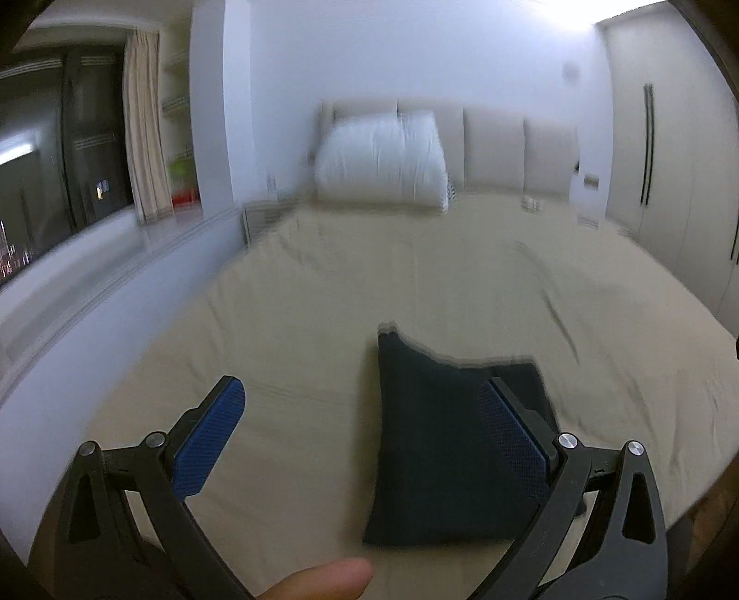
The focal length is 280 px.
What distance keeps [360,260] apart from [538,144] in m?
1.835

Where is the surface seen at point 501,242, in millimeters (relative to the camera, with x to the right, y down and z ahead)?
(528, -201, 977)

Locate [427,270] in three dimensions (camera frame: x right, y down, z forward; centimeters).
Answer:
(18.2, -7.0, 78.2)

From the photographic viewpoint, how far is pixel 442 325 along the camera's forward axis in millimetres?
579

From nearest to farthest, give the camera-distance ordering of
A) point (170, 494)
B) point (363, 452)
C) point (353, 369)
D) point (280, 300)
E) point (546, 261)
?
point (170, 494) → point (363, 452) → point (353, 369) → point (280, 300) → point (546, 261)

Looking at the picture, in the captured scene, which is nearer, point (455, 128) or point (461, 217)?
point (461, 217)

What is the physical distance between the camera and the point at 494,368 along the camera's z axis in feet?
1.446

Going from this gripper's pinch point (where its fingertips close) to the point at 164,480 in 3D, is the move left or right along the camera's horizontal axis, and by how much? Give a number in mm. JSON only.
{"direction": "left", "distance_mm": 49}

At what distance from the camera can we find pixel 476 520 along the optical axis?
0.738ft

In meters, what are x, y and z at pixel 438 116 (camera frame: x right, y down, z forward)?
(0.523, -1.227, 1.628)

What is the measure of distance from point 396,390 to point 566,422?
289 mm

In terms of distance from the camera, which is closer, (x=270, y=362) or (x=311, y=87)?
(x=270, y=362)

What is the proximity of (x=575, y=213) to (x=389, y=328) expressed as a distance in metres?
1.809

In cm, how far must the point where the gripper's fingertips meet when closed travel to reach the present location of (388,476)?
24.1

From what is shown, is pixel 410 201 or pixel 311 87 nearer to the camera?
pixel 410 201

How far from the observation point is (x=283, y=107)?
1818 mm

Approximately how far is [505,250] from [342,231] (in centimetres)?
60.8

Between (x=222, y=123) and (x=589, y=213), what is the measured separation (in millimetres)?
3145

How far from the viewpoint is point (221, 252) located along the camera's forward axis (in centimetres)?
174.7

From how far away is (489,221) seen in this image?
1.203m

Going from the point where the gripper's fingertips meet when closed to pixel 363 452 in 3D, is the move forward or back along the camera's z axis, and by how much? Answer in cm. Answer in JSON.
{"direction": "forward", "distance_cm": 21.2}

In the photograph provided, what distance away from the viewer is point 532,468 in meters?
0.061

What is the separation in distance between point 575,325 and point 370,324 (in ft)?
1.634

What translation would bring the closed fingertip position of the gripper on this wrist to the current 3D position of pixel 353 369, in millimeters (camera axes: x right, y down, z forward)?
(-14, 93, 352)

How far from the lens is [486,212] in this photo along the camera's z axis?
4.428 ft

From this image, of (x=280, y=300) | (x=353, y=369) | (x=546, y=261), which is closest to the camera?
(x=353, y=369)

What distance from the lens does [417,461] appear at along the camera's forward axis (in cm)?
30.7
